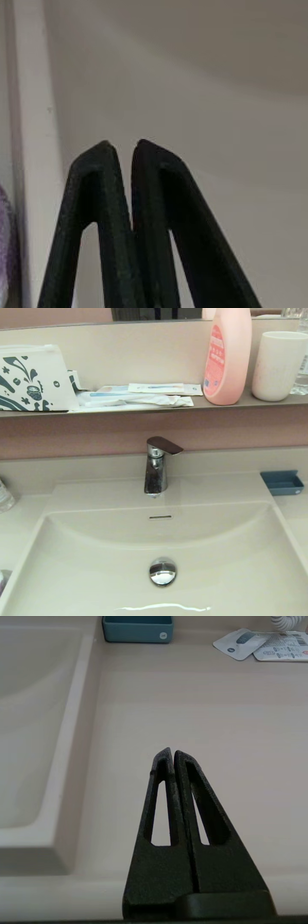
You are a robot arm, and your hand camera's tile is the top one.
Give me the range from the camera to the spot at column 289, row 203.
around 431 millimeters

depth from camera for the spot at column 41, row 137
around 297 millimeters

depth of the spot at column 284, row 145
around 468 millimeters

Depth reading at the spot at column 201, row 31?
around 476 millimeters

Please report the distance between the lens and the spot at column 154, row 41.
around 473 millimeters

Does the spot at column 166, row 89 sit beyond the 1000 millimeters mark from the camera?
no

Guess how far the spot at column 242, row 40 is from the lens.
around 483 millimeters

